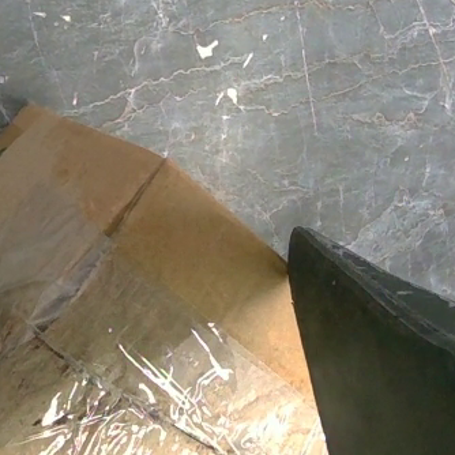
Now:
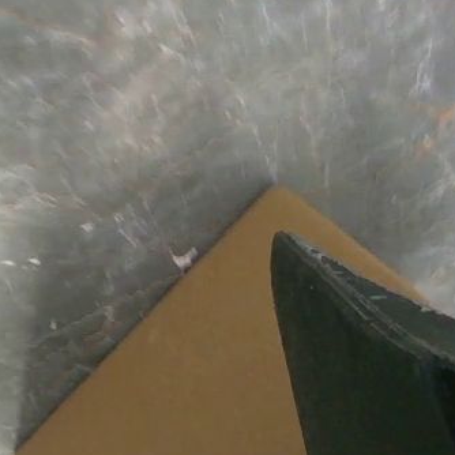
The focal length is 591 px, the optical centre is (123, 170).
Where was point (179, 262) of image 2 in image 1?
[201, 53]
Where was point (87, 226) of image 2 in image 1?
out of view
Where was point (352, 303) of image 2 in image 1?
on the gripper
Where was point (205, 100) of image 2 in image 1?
out of view
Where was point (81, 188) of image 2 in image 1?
out of view
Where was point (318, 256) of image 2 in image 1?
on the gripper
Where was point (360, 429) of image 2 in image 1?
on the gripper
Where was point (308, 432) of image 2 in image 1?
on the gripper
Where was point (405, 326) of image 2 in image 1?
on the gripper
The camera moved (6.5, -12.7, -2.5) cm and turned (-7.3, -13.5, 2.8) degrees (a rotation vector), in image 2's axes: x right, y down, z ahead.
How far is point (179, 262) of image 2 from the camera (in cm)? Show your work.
In image 1: (201, 53)
Lens distortion: small
With the camera's turn undone = (201, 53) rotated by (7.3, 13.5, -2.8) degrees = (347, -46)
Shift in y = -46 - 262 = -308 px
Pixels from centre = -46 - 170 = -216 px
Depth = (focal length × move down - pixels from centre × move ahead) / shift = (591 × (-12.7) - (-216) × (-2.5)) / (-308) = (-7505.7 - 540) / (-308) = -8045.7 / (-308) = 26.1 cm
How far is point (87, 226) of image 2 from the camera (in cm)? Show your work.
In image 1: out of view, so can't triangulate
Estimated depth ≈ 24.6 cm
